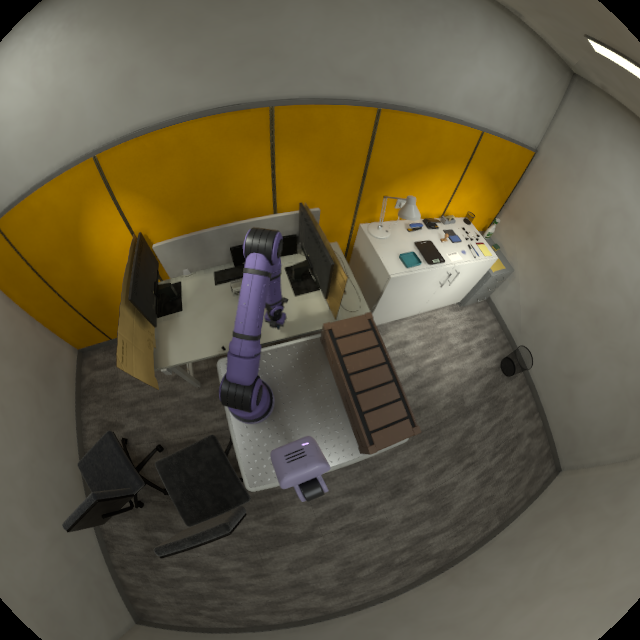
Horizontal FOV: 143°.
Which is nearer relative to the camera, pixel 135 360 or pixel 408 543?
pixel 135 360

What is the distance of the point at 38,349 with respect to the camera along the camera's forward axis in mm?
1188

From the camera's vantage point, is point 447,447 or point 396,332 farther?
point 396,332

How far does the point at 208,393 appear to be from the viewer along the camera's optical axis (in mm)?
1852

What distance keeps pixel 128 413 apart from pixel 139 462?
0.436 m

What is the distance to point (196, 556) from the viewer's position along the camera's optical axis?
3.907 feet

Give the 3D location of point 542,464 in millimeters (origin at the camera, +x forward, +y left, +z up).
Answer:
(1651, -2349, -1526)

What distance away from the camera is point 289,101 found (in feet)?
2.785

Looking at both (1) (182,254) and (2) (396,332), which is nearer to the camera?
(1) (182,254)

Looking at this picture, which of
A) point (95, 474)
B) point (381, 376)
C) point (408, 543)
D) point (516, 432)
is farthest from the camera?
point (516, 432)

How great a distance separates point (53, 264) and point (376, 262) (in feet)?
7.251

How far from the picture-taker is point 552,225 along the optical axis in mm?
1475

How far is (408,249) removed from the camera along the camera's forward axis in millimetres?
1657

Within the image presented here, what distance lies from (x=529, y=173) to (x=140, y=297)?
309.3 cm

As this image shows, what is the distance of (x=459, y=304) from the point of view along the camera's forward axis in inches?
96.73

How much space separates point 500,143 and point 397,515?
2.936 meters

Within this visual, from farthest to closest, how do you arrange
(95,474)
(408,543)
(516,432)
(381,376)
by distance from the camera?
(516,432) → (408,543) → (95,474) → (381,376)

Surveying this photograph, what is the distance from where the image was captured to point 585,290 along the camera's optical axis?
1300mm

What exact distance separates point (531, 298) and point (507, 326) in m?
0.481

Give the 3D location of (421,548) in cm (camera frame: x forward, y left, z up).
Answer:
(134.7, -81.2, -182.9)

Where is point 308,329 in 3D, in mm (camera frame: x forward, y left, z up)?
(1374, 62, -51)

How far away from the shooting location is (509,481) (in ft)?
5.245

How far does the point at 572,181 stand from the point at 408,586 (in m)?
3.525
